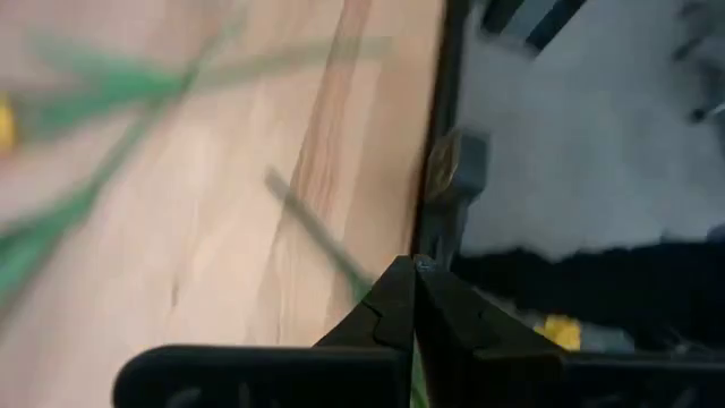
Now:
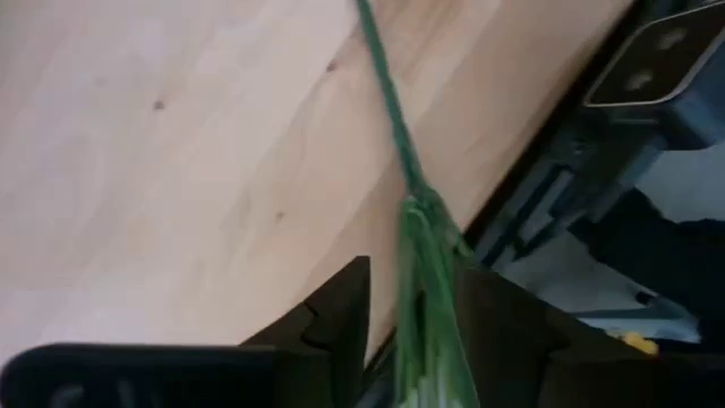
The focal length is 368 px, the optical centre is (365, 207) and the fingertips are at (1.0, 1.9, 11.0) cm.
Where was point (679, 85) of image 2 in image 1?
[452, 169]
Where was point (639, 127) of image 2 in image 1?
[453, 199]
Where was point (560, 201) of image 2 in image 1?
[443, 248]
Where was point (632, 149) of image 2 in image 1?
[456, 210]
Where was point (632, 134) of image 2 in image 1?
[453, 204]
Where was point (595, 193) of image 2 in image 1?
[452, 238]
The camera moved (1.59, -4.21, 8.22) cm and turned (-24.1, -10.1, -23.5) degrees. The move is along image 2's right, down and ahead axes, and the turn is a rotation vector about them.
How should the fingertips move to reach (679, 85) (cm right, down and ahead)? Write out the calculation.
In image 1: (452, 169)
Lens distortion: small
With the camera's turn undone = (452, 169) rotated by (24.1, 10.1, 23.5) degrees = (585, 55)
Shift in x = 585 - 679 = -94 px
Pixels from centre = 585 - 365 = 220 px
Depth = (focal length * move right - pixels from centre * move ahead) / shift = (368 * 1.59 - 220 * 8.22) / (-94) = (585.12 - 1808.4) / (-94) = -1223.28 / (-94) = 13.0 cm
Right of the camera = (x - centre x) * depth / focal length = (679 - 365) * 13.0 / 368 = 11.1 cm
Down from the camera = (y - centre y) * depth / focal length = (85 - 207) * 13.0 / 368 = -4.3 cm
From the fingertips = (right, down, depth) - fingertips = (11.1, -4.3, 13.0) - (1.0, 1.9, 11.0) = (10.1, -6.2, 2.0) cm
Is that point where the fingertips would close? no
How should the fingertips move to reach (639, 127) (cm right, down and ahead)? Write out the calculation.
In image 1: (453, 199)
Lens distortion: small
With the camera's turn undone = (453, 199) rotated by (24.1, 10.1, 23.5) degrees = (565, 90)
Shift in x = 565 - 639 = -74 px
Pixels from centre = 565 - 365 = 200 px
Depth = (focal length * move right - pixels from centre * move ahead) / shift = (368 * 1.59 - 200 * 8.22) / (-74) = (585.12 - 1644) / (-74) = -1058.88 / (-74) = 14.3 cm
Right of the camera ~ 10.8 cm
Down from the camera ~ -3.2 cm
From the fingertips = (right, down, depth) - fingertips = (10.8, -3.2, 14.3) - (1.0, 1.9, 11.0) = (9.8, -5.1, 3.3) cm
Is that point where the fingertips would close? no
